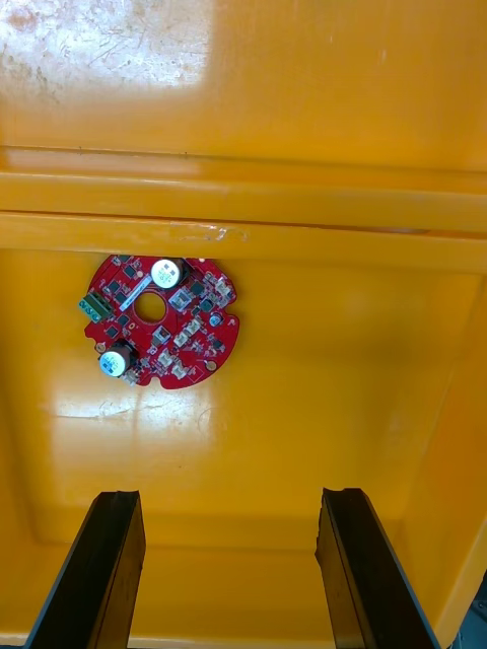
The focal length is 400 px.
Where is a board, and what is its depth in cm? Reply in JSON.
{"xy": [162, 320], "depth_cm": 23.1}
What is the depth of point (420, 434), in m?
0.28
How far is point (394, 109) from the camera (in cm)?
19.8
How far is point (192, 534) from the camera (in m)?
0.32
